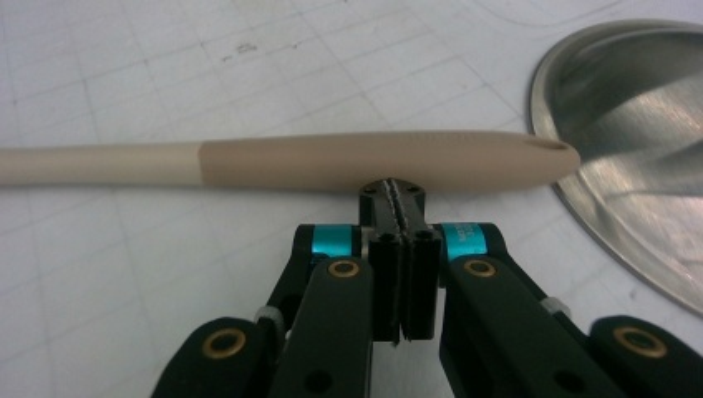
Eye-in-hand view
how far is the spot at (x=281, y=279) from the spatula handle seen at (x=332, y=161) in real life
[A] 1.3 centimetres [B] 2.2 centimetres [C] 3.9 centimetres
[C] 3.9 centimetres
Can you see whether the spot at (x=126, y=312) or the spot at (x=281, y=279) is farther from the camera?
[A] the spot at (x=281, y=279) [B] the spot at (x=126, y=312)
[B] the spot at (x=126, y=312)
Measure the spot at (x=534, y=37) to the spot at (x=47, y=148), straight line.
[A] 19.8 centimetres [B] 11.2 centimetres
[A] 19.8 centimetres
